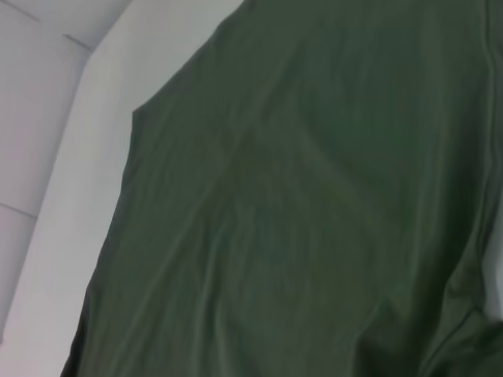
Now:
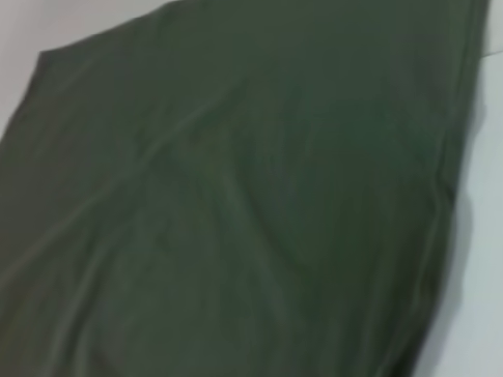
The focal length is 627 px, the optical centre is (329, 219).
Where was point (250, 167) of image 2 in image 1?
[318, 117]
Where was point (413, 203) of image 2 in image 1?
[469, 75]
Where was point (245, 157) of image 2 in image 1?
[312, 112]
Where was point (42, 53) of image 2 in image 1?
[134, 112]
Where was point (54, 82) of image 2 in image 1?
[150, 129]
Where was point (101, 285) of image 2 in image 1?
[221, 268]
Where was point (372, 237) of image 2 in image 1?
[438, 122]
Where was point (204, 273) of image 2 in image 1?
[301, 221]
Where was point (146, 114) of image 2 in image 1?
[225, 118]
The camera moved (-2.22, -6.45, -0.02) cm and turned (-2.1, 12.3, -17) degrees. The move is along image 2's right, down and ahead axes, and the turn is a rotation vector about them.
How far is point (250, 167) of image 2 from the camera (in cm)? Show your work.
Same point in image 1: (318, 117)
Lens distortion: small
Without the rotation = (318, 117) rotated by (2.1, -12.3, 17) degrees = (217, 72)
Parallax in y = 72 - 167 = -95 px
Pixels from centre = 72 - 219 = -147 px
Depth = (focal length · move down - pixels from centre · move ahead) / parallax = (627 · (-6.45) - (-147) · (-0.02)) / (-95) = (-4044.15 - 2.94) / (-95) = -4047.09 / (-95) = 42.6 cm
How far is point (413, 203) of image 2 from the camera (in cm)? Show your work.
Same point in image 1: (469, 75)
Lens distortion: small
Without the rotation = (469, 75) rotated by (2.1, -12.3, 17) degrees = (373, 82)
Parallax in y = 82 - 203 = -121 px
Pixels from centre = 82 - 219 = -137 px
Depth = (focal length · move down - pixels from centre · move ahead) / parallax = (627 · (-6.45) - (-137) · (-0.02)) / (-121) = (-4044.15 - 2.74) / (-121) = -4046.89 / (-121) = 33.4 cm
